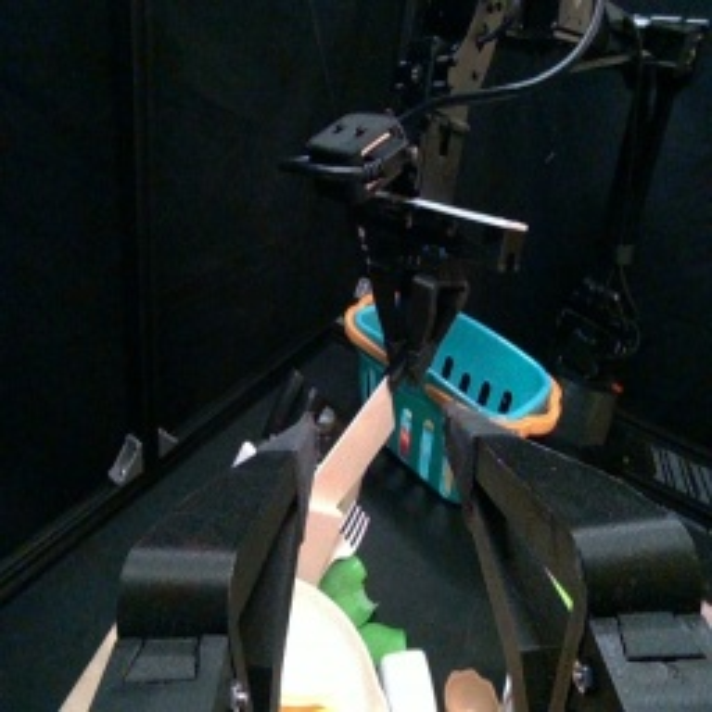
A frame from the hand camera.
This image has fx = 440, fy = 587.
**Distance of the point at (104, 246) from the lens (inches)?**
Maybe 13.9 inches.

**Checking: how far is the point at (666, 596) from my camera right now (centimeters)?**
7.0 centimeters or so.

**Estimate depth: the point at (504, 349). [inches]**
22.8 inches from the camera.

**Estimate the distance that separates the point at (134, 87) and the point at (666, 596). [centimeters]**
About 39.0 centimeters apart.

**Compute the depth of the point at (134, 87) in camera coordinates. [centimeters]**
Estimated at 33.2 centimeters.

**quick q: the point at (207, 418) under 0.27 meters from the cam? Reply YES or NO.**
NO

